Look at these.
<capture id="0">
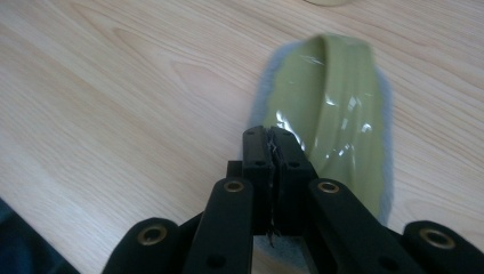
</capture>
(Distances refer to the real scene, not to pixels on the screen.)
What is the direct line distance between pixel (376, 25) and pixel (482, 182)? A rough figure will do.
0.13 m.
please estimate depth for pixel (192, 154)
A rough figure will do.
0.15 m.
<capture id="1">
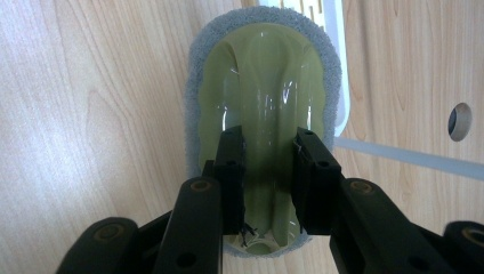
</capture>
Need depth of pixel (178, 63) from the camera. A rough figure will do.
0.18 m.
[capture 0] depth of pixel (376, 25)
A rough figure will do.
0.20 m.
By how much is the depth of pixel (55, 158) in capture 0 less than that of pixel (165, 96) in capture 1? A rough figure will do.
0.03 m.
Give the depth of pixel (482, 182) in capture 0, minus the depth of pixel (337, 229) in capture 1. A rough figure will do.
0.07 m.
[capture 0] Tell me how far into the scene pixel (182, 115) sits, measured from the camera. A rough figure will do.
0.16 m.
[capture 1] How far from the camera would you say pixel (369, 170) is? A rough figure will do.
0.27 m.
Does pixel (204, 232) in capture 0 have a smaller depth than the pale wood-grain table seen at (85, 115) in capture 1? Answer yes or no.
Yes.
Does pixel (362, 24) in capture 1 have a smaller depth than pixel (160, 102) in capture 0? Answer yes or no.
No.
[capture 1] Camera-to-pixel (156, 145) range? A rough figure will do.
0.18 m.
